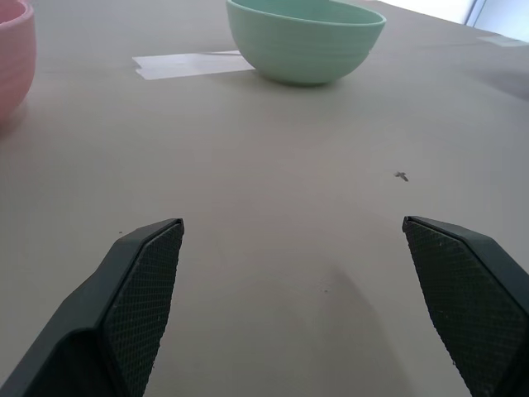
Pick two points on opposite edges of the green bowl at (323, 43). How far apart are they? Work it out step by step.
Actual size ≈ 11.9 cm
Edge pixels: (235, 43), (374, 43)
Apparent size = 374 − 235 = 139 px
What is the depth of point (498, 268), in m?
0.07
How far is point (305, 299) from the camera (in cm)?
12.4
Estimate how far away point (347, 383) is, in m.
0.10
